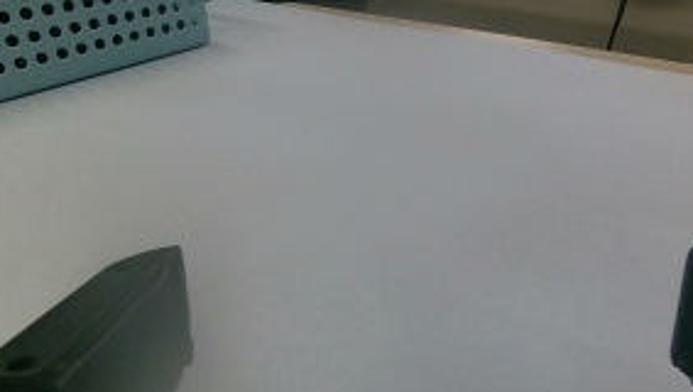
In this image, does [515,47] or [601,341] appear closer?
[601,341]

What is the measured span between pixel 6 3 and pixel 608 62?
43.9cm

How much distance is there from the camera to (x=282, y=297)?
203mm

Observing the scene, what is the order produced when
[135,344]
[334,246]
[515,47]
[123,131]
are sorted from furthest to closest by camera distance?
[515,47] → [123,131] → [334,246] → [135,344]

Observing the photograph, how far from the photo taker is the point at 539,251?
0.22 metres

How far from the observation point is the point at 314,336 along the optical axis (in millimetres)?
184

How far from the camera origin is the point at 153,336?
79 millimetres

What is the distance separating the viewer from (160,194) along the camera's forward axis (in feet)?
0.90

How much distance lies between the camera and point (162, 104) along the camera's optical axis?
38.4 centimetres

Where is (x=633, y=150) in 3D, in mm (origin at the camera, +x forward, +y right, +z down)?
(287, 159, -25)

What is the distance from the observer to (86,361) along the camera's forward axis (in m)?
0.06

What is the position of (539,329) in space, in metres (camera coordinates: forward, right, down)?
(0.179, 0.068, 0.047)

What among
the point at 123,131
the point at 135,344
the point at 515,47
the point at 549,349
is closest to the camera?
the point at 135,344

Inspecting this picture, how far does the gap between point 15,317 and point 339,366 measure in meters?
0.12

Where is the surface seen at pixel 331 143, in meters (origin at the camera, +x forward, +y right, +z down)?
(0.316, -0.008, -0.030)

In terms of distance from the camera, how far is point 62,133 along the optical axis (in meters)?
0.35

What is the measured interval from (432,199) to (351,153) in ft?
0.22

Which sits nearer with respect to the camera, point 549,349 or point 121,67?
point 549,349

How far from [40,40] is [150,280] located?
39.6cm

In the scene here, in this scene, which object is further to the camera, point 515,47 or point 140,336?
point 515,47

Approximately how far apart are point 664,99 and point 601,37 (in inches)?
46.17

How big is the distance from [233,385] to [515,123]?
0.775ft

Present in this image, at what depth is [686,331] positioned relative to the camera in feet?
0.28
